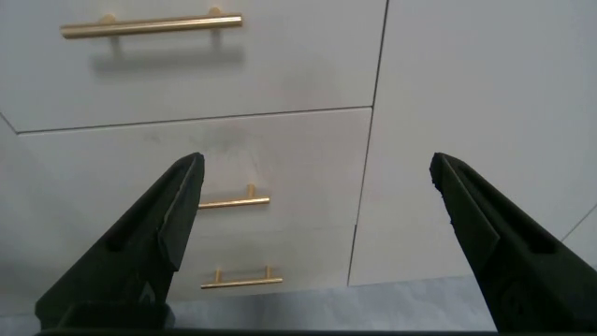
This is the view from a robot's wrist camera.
Question: What's the length of the vector from point (313, 299) to the brass drawer handle at (152, 25)? Tell me briefly.
Answer: 0.622m or so.

Question: I'd like the distance from the camera to the brass drawer handle at (152, 25). Answer in a sentence.
Answer: Its depth is about 0.249m.

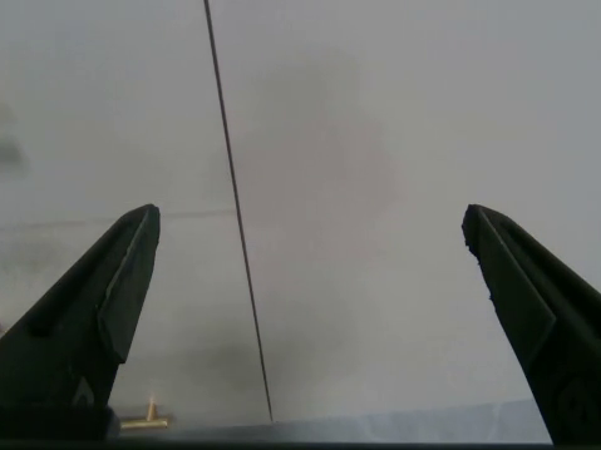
Question: What's the length of the vector from point (267, 171) to the drawer fronts at (388, 163)? Tell me briefly.
Answer: 0.084m or so.

Question: I'd like the distance from the camera to the drawer fronts at (388, 163). Answer in a sentence.
Answer: Its depth is about 0.290m.

